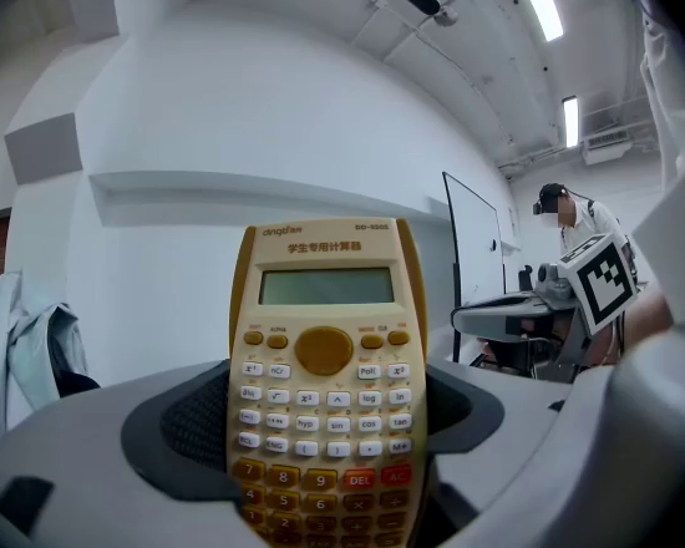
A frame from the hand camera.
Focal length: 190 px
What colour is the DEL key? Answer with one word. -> Red
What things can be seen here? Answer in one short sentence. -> There is a calculator, a gripper, a whiteboard, a person with a headset, a black-and-white marker cube, ceiling lights and some pale cloth.
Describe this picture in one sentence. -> A scientific calculator stands upright between the dark pads of a gripper in a white-walled room, with a person wearing a headset in the background on the right.
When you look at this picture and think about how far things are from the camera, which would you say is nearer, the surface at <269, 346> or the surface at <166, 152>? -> the surface at <269, 346>
